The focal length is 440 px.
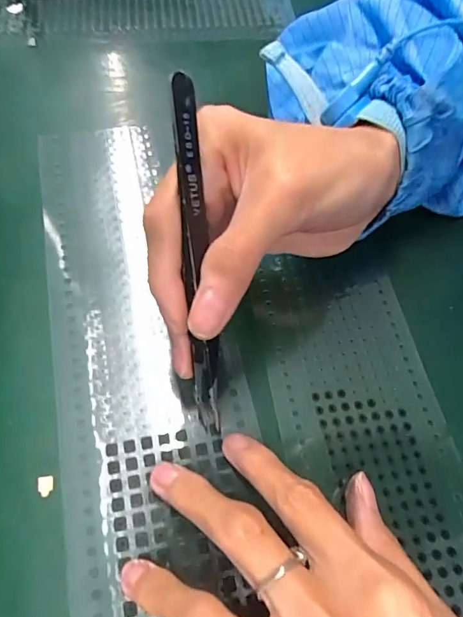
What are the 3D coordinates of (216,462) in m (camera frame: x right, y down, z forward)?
(-0.007, 0.064, 0.169)

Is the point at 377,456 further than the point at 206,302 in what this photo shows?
Yes

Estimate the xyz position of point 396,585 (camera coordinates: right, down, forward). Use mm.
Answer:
(45, 77, 113)

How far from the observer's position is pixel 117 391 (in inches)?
7.16

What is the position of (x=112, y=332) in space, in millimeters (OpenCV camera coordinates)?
(-55, 14, 196)

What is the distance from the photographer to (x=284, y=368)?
0.701 ft

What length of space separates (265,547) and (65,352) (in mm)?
118

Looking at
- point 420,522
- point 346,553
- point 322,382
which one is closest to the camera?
point 346,553

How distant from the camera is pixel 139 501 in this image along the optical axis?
0.522 feet

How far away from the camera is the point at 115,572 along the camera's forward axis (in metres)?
0.145

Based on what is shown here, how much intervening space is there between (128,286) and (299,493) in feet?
0.407

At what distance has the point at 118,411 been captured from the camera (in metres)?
0.177

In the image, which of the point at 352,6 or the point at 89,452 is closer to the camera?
the point at 89,452

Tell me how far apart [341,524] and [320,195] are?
0.106m

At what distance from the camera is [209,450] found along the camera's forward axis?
17.2 cm

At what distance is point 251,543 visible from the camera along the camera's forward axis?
0.124m

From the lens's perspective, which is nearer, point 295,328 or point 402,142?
point 402,142

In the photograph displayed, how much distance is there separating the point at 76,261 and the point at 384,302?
16.2 cm

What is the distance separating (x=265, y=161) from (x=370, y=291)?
120 mm

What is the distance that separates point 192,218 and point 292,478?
9.5cm

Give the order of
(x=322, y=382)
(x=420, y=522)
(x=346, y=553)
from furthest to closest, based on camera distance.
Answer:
(x=322, y=382)
(x=420, y=522)
(x=346, y=553)

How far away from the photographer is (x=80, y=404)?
0.177 metres

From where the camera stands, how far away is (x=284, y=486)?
0.476 feet
